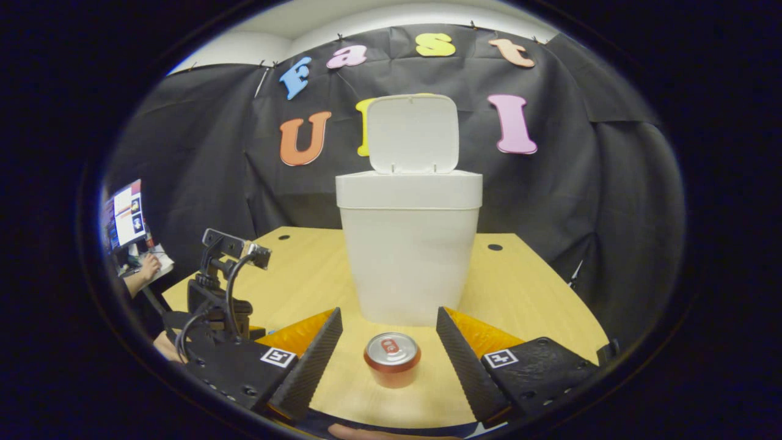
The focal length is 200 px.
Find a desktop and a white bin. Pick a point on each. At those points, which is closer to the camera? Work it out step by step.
Desktop: at (526, 293), depth: about 35.9 cm
White bin: at (409, 250), depth: about 25.7 cm
Compare the depths: 25.7 < 35.9
Answer: white bin
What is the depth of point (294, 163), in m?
0.816
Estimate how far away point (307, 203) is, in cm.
86.4
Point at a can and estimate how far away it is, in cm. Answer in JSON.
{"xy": [391, 359], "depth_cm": 15.5}
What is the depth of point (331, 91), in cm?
67.8
